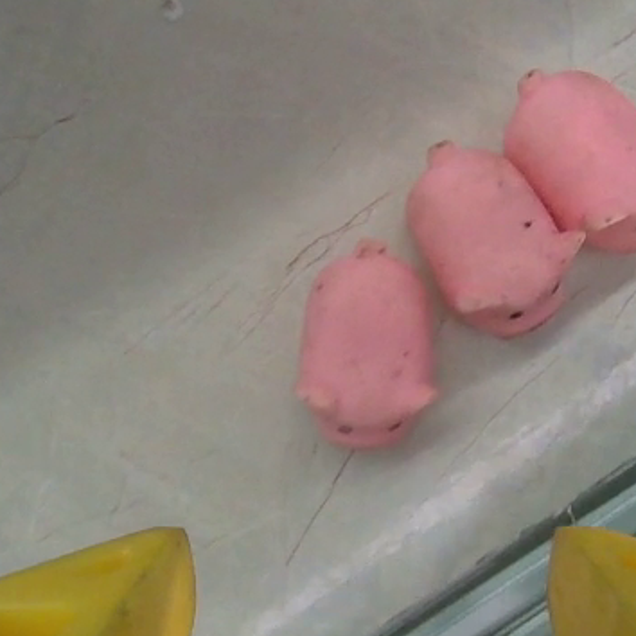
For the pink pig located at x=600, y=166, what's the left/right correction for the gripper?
For the pink pig located at x=600, y=166: 2.0 inches right.
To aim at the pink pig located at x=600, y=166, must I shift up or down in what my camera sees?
Shift up.
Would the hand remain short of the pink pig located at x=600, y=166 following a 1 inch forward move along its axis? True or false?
True.
